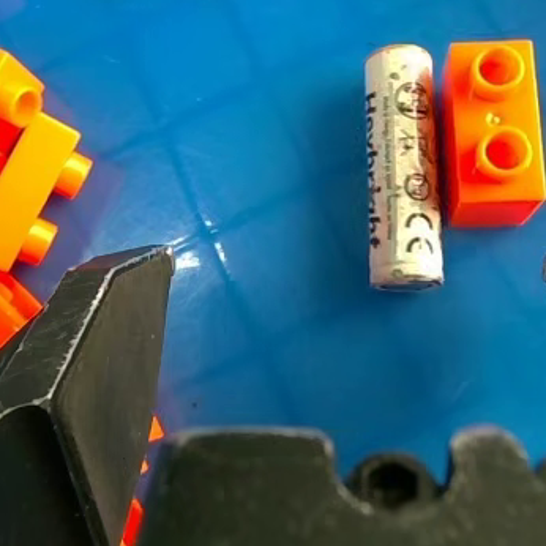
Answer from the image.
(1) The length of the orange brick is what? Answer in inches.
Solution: 1.4 inches
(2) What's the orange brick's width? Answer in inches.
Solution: 0.7 inches
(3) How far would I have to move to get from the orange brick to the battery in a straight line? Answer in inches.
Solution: 0.8 inches
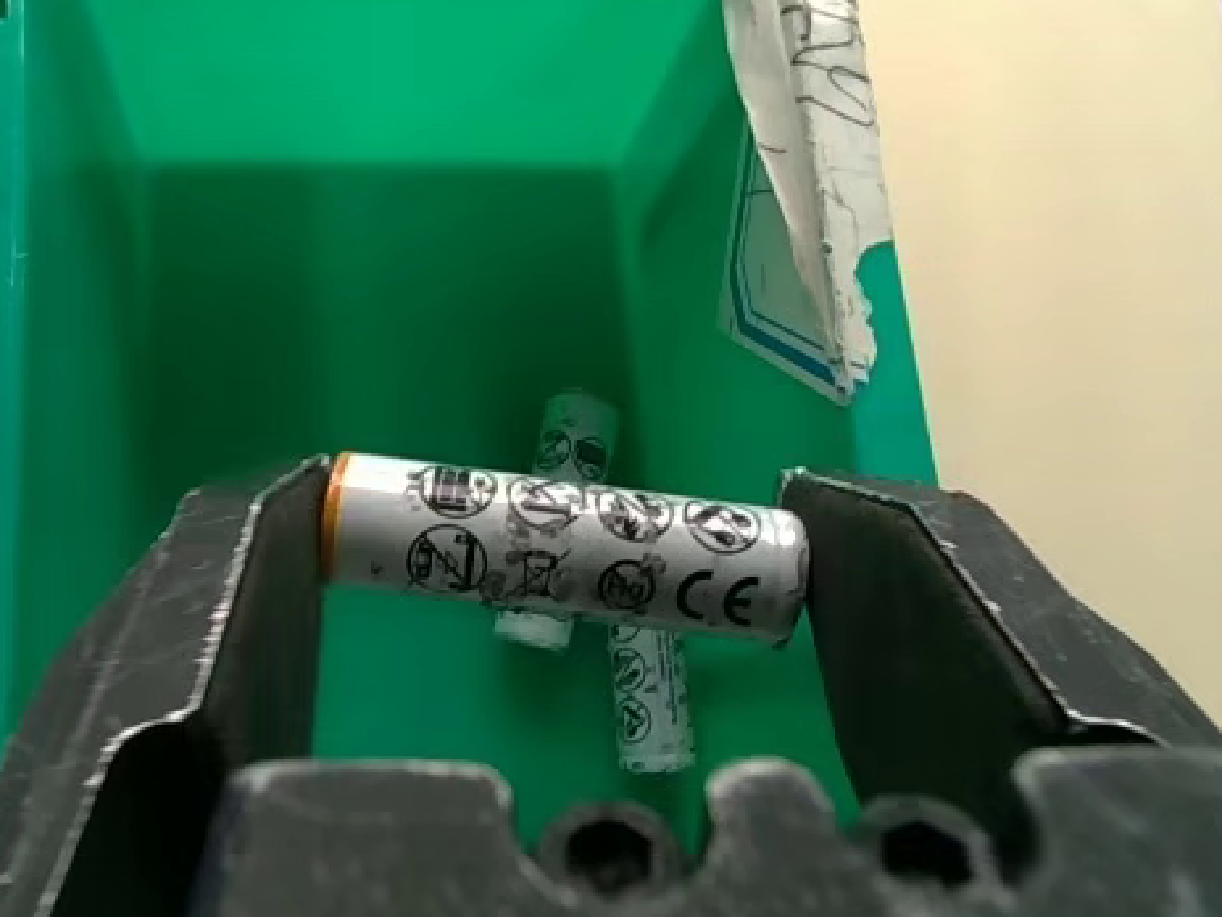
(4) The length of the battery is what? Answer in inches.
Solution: 1.9 inches
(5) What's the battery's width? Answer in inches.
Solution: 0.5 inches
